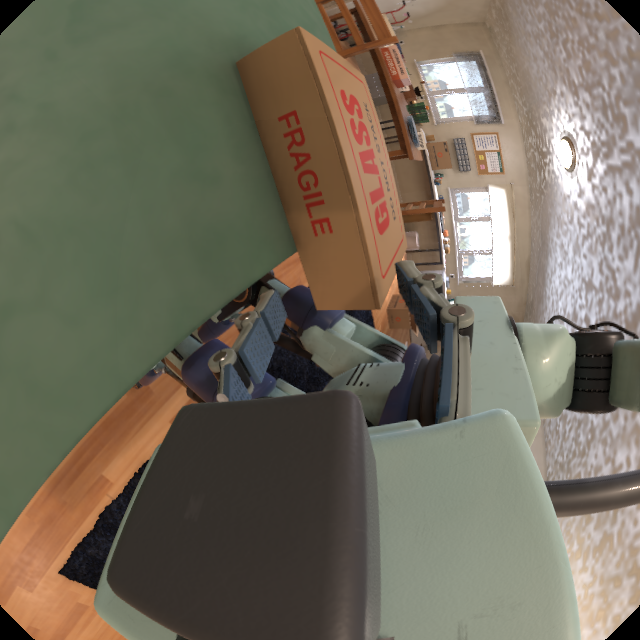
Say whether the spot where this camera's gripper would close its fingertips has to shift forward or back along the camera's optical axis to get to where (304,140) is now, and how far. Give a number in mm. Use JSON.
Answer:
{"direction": "back", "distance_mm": 23}

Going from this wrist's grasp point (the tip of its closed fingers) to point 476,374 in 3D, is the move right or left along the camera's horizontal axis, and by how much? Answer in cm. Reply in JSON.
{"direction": "right", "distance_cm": 13.0}

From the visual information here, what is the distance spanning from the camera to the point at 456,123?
2885 millimetres

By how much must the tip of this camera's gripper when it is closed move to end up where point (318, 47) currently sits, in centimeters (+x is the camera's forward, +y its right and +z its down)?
(-5.7, -1.3, -18.8)

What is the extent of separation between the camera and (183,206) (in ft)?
0.37

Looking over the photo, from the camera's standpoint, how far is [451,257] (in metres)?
4.26

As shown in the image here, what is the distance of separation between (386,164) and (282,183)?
14.1 centimetres

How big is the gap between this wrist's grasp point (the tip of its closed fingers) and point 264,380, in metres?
0.21

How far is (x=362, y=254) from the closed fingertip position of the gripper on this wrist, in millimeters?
42

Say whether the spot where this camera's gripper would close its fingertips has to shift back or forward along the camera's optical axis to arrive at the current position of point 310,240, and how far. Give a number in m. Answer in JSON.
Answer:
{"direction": "forward", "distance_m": 0.024}

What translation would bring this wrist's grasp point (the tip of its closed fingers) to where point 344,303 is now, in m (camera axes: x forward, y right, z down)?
(0.045, 0.008, -0.001)

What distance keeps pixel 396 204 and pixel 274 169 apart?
0.16m

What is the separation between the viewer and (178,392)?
86.4cm

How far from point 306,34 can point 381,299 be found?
0.22 meters

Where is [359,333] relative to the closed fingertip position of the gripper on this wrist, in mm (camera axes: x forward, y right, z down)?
(389, 74, 42)

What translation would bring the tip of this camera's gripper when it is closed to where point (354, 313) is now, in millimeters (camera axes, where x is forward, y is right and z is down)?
(2155, 300, -46)

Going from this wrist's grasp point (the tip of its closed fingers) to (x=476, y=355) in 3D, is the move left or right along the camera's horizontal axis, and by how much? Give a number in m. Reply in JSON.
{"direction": "right", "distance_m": 0.146}

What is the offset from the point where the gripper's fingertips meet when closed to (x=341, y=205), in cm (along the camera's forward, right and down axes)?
(-0.4, 0.3, -6.7)

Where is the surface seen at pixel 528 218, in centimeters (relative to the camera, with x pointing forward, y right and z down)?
(316.0, 356.1, -173.3)

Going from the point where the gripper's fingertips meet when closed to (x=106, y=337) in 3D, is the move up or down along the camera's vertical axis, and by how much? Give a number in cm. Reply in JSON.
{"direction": "down", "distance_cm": 2.0}
